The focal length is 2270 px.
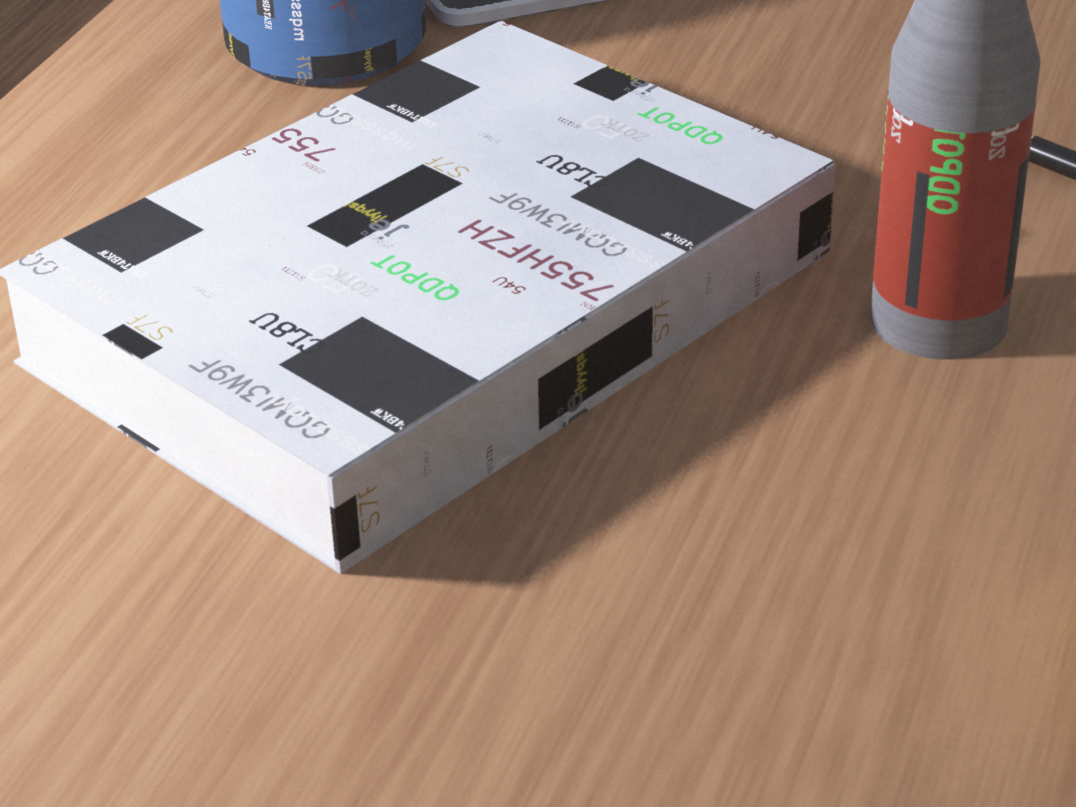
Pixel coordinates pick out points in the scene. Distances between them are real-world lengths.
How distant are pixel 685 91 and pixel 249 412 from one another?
0.284m

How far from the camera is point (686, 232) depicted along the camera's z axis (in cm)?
71.2

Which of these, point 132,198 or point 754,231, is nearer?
point 754,231

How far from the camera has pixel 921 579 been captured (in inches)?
24.82

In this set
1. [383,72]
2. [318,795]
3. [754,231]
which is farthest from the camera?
[383,72]

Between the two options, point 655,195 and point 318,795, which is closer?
point 318,795

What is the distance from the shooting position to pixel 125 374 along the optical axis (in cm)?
67.8

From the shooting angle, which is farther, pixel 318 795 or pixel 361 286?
pixel 361 286

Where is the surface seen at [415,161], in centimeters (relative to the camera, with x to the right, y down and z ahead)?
(-4.1, -8.0, 75.1)

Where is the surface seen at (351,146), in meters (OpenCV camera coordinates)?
(-0.063, -0.086, 0.760)

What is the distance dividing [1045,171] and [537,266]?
8.41 inches

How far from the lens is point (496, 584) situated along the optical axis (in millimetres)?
632

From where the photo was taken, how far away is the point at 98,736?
0.587 m

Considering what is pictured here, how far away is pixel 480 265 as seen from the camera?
69.9cm

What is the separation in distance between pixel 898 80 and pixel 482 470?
16.9cm

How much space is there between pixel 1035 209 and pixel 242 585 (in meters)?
0.319

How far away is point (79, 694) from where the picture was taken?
0.600m

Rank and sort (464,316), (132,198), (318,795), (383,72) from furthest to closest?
(383,72)
(132,198)
(464,316)
(318,795)

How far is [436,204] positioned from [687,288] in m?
0.086

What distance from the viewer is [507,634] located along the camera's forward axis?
2.020 ft

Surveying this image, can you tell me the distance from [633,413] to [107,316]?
16.2 centimetres

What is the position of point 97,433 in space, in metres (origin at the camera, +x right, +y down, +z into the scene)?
(-0.135, 0.009, 0.693)

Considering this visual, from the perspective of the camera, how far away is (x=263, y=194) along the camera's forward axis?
73.6 cm
